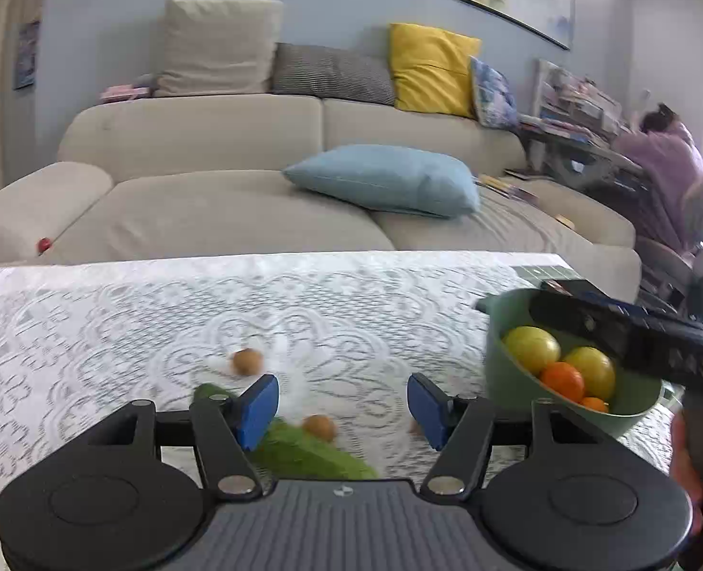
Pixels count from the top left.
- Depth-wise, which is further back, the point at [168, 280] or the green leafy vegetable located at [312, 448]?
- the point at [168, 280]
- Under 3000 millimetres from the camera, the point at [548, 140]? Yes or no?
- yes
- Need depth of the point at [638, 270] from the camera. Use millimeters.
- 991 millimetres
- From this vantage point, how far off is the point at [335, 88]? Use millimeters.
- 1189 millimetres
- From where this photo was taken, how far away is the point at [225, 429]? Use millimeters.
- 79 millimetres
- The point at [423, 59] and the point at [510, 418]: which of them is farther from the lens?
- the point at [423, 59]
